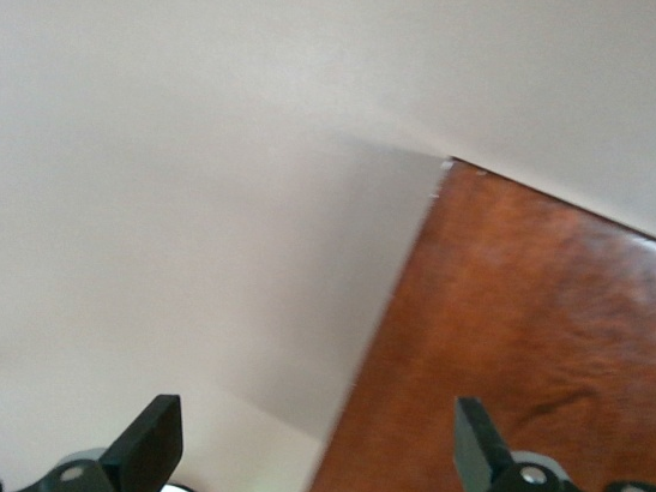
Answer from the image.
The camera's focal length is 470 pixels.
Say which is nearer to the lens: pixel column 283, row 462 or pixel column 143, row 448. Tell me briefly. Answer: That would be pixel column 143, row 448.
Of pixel column 486, row 321 and pixel column 7, row 130, which has the smaller depth? Tell me briefly. Answer: Pixel column 486, row 321 is in front.
What depth does the camera see pixel column 379, row 79 at? Tell me briefly. Answer: Estimated at 53.1 cm.
Estimate, in the real 3D scene, the distance from pixel column 143, row 448 to pixel column 283, row 462. Tell me briefly. Answer: Close to 57.5 cm.
What distance is pixel column 59, row 72 from the camera at? Tell me briefly. Answer: About 65.3 cm.
So how far is pixel column 486, row 321 from pixel column 59, row 72? Tell me briefly. Answer: It comes to 65.3 cm.
Is pixel column 46, row 283 in excess of 30 cm from the lens? Answer: Yep
